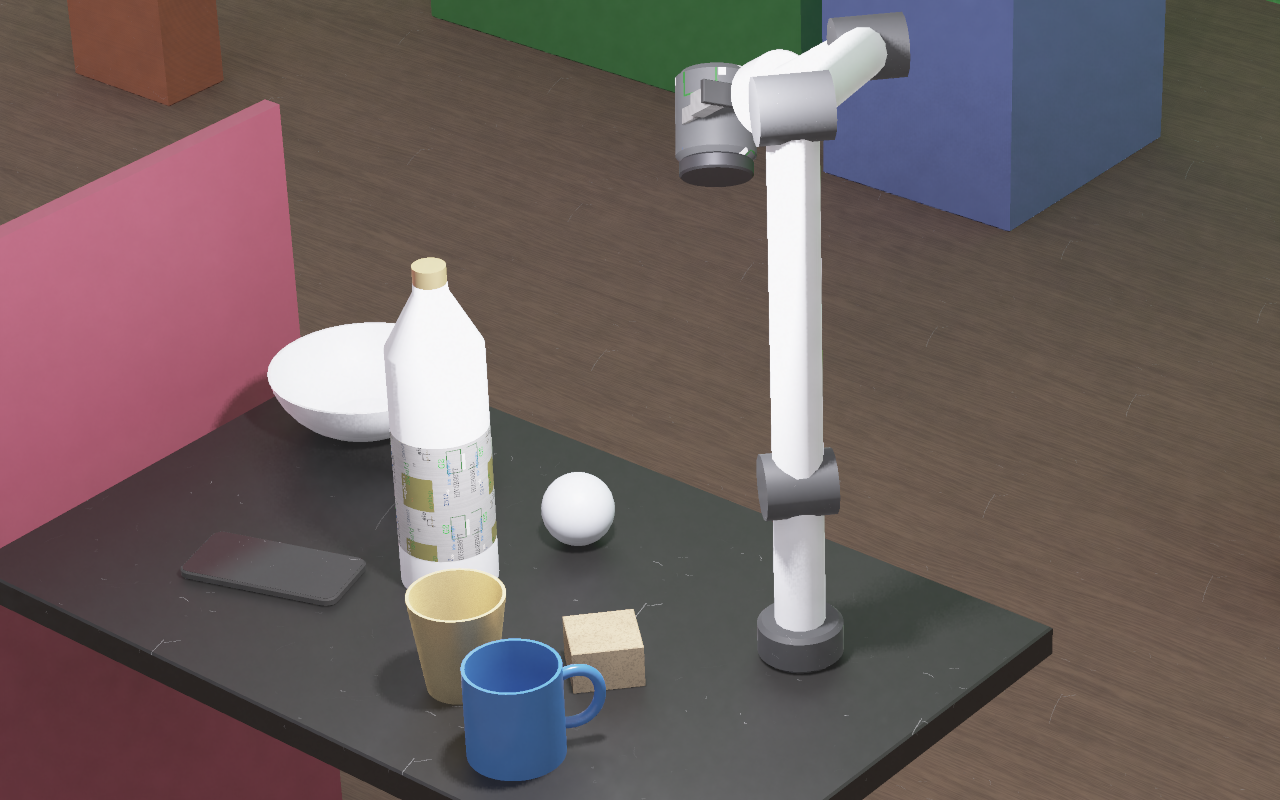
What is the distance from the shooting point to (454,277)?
16.923 ft

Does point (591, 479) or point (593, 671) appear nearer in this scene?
point (593, 671)

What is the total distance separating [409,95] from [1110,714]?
1970mm

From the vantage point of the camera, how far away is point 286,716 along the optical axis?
3.101 metres

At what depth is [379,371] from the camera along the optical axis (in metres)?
3.589

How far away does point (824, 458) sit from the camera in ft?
10.039

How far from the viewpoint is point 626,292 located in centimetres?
510.0

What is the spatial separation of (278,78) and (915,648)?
2.834m

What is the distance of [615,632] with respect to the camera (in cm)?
312.3

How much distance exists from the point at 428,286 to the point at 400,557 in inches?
10.85

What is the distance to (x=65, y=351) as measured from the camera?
11.395ft

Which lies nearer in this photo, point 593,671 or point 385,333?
point 593,671

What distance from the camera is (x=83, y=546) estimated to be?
3354mm

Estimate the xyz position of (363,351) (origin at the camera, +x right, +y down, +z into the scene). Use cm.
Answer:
(-27.1, -4.8, 359.3)

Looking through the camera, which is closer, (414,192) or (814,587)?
(814,587)

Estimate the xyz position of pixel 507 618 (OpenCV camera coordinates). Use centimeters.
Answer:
(-11.6, 19.2, 322.3)

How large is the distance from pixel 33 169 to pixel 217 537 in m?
2.285

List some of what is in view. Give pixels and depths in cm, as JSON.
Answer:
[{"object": "bowl", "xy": [336, 381], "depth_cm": 358.1}, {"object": "mug", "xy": [520, 708], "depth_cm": 297.2}]
